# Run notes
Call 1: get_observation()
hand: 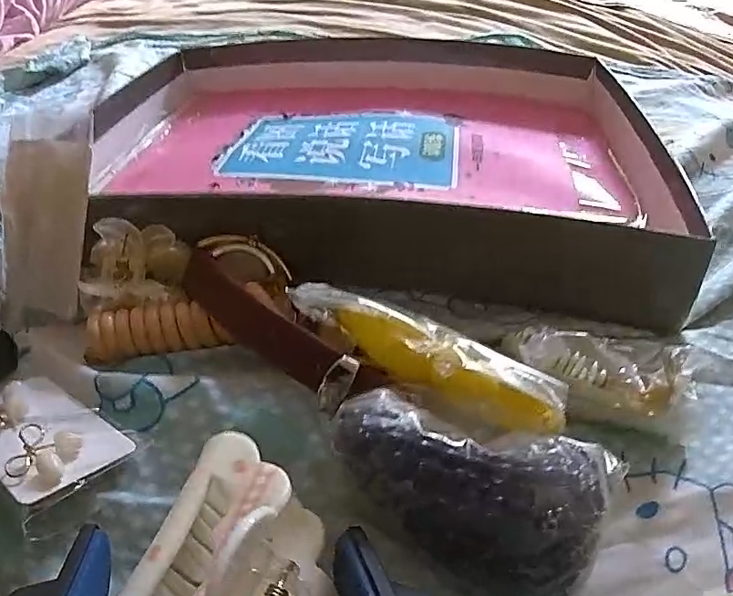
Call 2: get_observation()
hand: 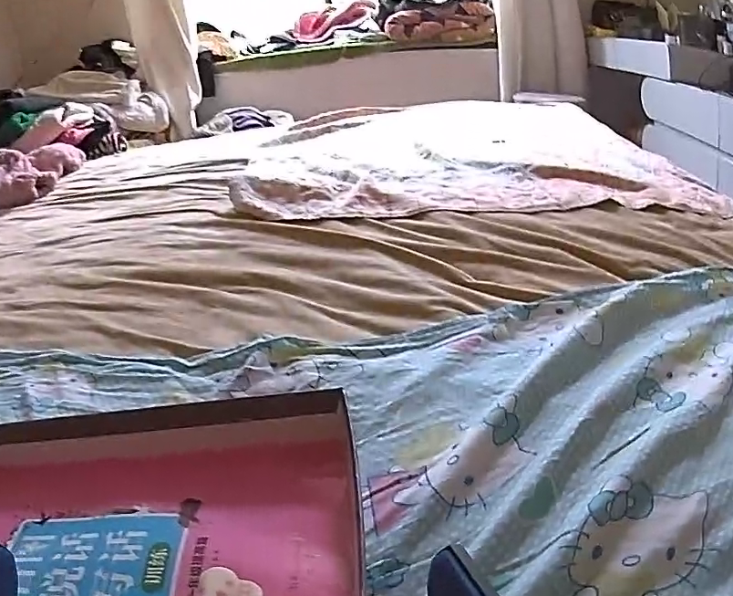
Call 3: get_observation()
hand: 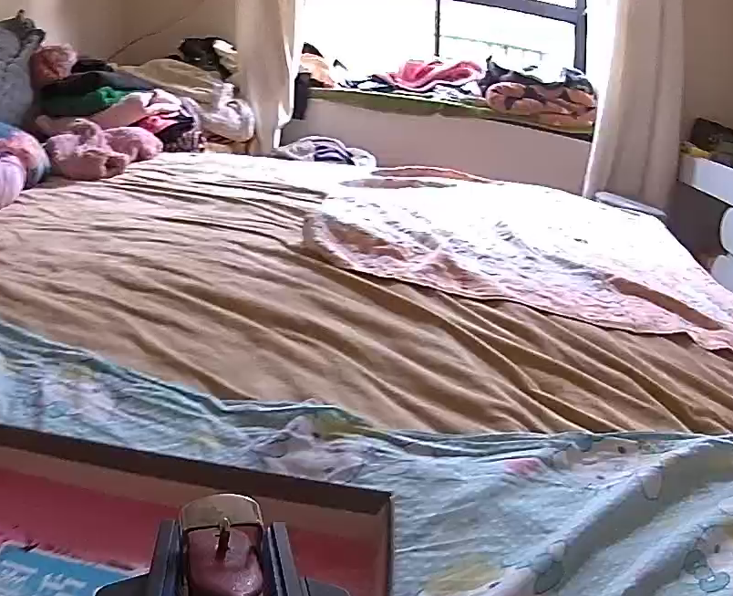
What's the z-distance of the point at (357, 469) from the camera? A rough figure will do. Depth: 36 cm.
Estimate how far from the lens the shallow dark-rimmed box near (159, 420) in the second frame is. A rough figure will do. Close to 35 cm.
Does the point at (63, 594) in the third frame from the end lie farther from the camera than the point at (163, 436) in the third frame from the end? no
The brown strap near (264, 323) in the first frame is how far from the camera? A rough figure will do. It's roughly 16 cm from the lens.
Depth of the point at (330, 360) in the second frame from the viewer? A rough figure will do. Looks like 44 cm.
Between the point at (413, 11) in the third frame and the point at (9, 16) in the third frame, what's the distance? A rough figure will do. About 219 cm.
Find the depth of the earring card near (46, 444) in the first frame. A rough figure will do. It's about 14 cm away.
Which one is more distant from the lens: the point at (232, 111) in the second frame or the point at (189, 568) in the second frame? Probably the point at (232, 111) in the second frame.
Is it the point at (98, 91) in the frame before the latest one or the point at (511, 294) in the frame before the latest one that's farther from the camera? It would be the point at (98, 91) in the frame before the latest one.
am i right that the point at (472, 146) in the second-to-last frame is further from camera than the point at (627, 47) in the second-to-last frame no
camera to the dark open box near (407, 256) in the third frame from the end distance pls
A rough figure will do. Depth: 19 cm.
